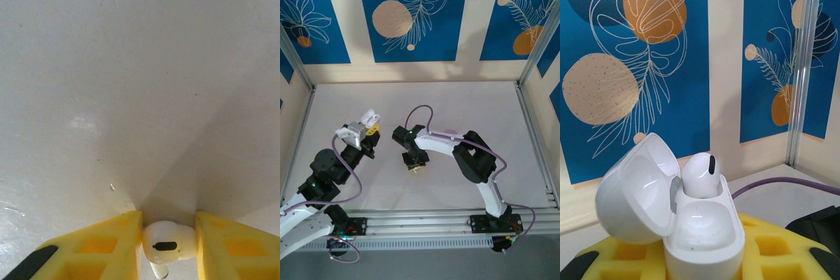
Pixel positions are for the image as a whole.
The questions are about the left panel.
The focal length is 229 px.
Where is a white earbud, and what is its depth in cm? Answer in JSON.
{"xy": [167, 243], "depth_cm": 8.3}
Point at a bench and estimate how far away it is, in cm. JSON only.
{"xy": [157, 87], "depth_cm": 6.6}
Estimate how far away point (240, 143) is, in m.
0.073
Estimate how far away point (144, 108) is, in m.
0.069
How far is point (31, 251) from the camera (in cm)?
10.5
